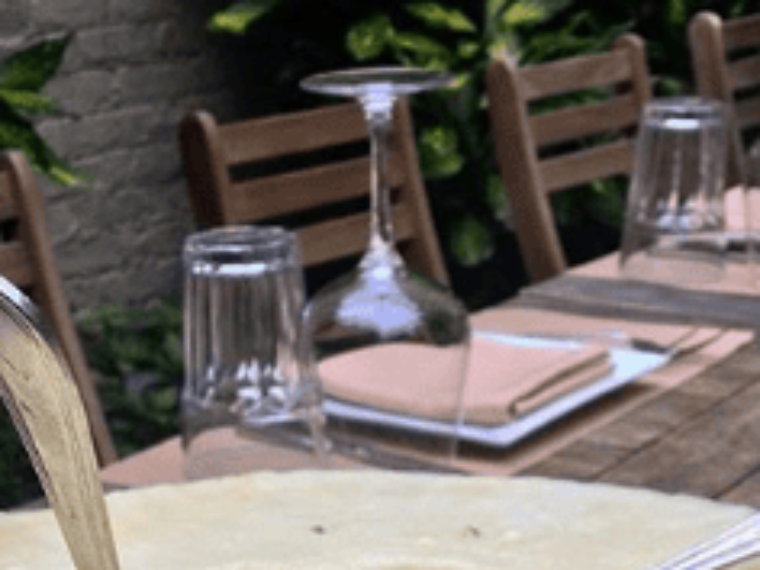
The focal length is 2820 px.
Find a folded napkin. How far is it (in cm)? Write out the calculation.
Position in the image: (487, 378)
Edges: (323, 384), (610, 365)
Span in the image = sqrt((610 - 323)**2 + (384 - 365)**2) = 288 px
Real span ~ 14.9 cm
Depth = focal length * real span / span in the image = 2820 * 14.9 / 288 = 145.9 cm
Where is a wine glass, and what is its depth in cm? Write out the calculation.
Position in the image: (384, 268)
Edges: (362, 69), (452, 452)
Span in the image = sqrt((452 - 362)**2 + (452 - 69)**2) = 393 px
Real span ~ 20.8 cm
Depth = focal length * real span / span in the image = 2820 * 20.8 / 393 = 149.3 cm
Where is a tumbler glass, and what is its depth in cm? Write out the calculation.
Position in the image: (246, 355)
Edges: (239, 230), (252, 468)
Span in the image = sqrt((252 - 239)**2 + (468 - 230)**2) = 238 px
Real span ~ 11.0 cm
Depth = focal length * real span / span in the image = 2820 * 11.0 / 238 = 130.3 cm
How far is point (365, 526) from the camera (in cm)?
101.4
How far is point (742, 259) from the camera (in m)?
1.938
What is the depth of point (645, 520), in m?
1.008
